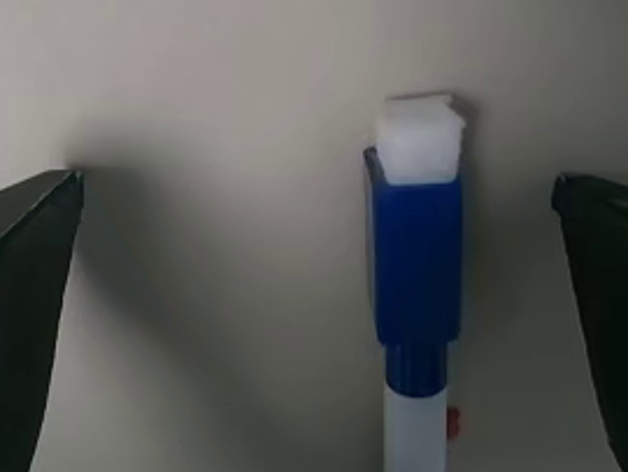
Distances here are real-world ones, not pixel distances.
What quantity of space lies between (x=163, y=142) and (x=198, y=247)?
0.017m

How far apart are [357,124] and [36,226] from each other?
0.149ft

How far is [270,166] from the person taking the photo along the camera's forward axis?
0.418 feet

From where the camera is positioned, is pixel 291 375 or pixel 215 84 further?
pixel 291 375

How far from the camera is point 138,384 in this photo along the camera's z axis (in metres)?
0.144

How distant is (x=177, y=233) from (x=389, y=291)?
0.031 meters

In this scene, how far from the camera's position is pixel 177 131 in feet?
0.406

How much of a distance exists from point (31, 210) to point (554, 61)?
0.070 m

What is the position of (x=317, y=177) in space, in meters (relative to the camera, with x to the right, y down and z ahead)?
(0.000, -0.008, 0.129)

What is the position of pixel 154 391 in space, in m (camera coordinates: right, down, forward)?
(-0.025, 0.024, 0.144)

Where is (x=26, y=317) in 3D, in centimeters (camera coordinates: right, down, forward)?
(-3.2, 0.9, 10.2)

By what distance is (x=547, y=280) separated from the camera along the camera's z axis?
0.139 metres

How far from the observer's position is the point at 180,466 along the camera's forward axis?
0.152 meters

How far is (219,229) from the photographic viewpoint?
0.431 feet

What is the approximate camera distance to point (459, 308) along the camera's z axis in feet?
0.424

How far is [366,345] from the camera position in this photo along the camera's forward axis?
14.3 centimetres

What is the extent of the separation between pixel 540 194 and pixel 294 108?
0.037 metres

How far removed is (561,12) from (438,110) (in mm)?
20

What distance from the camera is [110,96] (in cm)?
12.1
